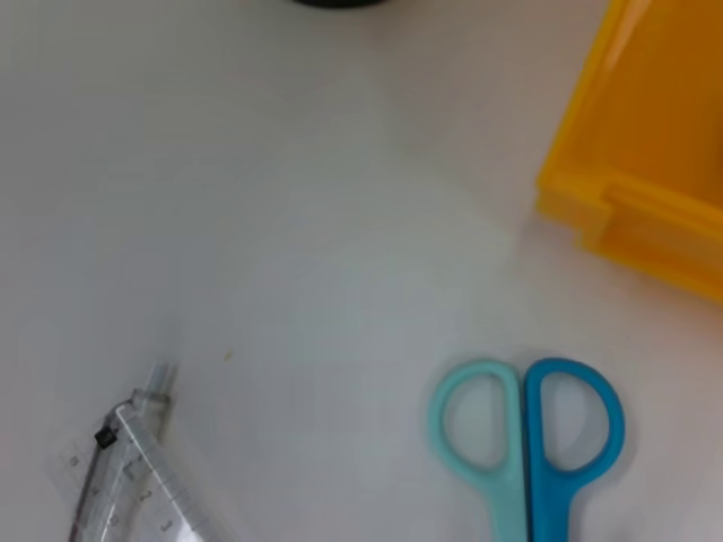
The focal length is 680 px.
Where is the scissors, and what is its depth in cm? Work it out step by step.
Position in the image: (550, 488)
Edge pixels: (434, 449), (620, 449)
Size in pixels = 620 - 434 = 186 px
Real size: about 5.1 cm
Depth = focal length * real size / size in pixels = 680 * 5.1 / 186 = 18.6 cm
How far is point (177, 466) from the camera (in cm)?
20.1
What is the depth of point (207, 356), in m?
0.208
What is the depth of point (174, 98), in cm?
22.8
